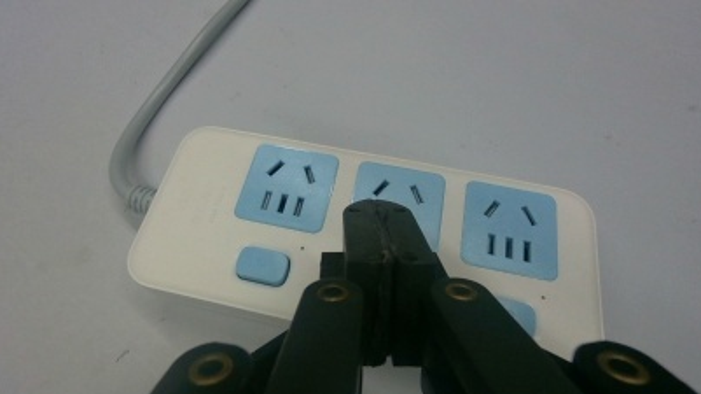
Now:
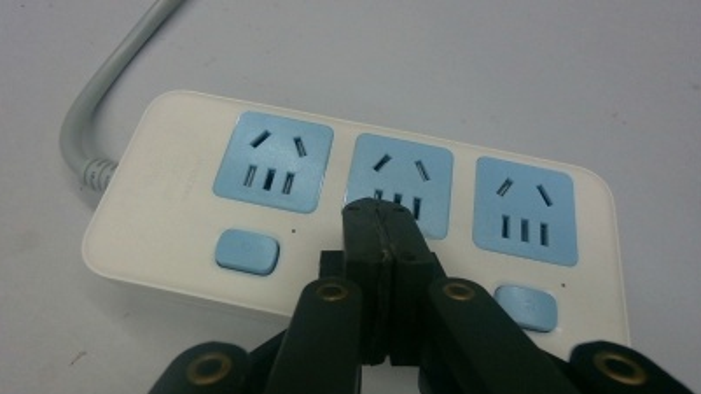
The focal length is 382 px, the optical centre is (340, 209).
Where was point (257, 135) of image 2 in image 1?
[273, 165]
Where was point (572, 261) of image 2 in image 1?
[552, 276]
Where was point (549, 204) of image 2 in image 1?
[533, 223]
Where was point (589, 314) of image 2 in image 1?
[567, 324]
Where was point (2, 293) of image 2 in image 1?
[62, 299]
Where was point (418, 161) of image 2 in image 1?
[413, 186]
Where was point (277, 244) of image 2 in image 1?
[288, 259]
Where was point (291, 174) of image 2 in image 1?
[301, 198]
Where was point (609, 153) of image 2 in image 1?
[603, 173]
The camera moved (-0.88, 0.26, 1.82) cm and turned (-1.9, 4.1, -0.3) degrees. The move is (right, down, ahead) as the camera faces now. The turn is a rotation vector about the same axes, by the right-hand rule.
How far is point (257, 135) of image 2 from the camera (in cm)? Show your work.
In image 1: (273, 165)
Lens distortion: small
Without the rotation = (273, 165) rotated by (1.9, -4.1, 0.3) degrees = (244, 151)
Parallax in y = 151 - 135 = 16 px
Pixels from centre = 151 - 209 = -58 px
Depth = (focal length · move down - pixels from centre · move ahead) / parallax = (382 · 0.26 - (-58) · 1.82) / 16 = (99.32 - (-105.56)) / 16 = 204.88 / 16 = 12.8 cm
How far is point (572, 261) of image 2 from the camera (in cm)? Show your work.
In image 1: (552, 276)
Lens distortion: small
Without the rotation = (552, 276) rotated by (1.9, -4.1, 0.3) degrees = (516, 262)
Parallax in x = 516 - 572 = -56 px
Pixels from centre = 516 - 340 = 176 px
Depth = (focal length · move right - pixels from centre · move ahead) / parallax = (382 · (-0.88) - 176 · 1.82) / (-56) = (-336.16 - 320.32) / (-56) = -656.48 / (-56) = 11.7 cm
